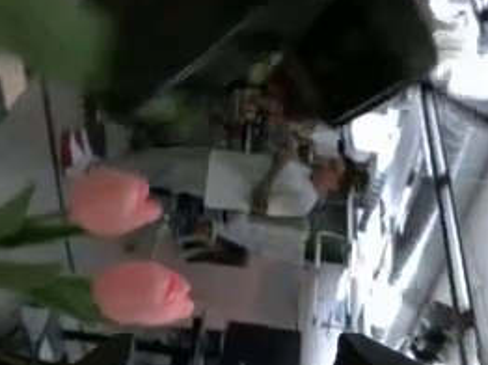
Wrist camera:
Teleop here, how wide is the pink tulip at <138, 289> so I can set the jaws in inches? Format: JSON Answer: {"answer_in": 1.3}
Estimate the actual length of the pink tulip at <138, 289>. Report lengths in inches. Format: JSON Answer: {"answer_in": 2.0}
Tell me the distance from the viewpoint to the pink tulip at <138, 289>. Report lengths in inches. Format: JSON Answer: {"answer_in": 12.5}
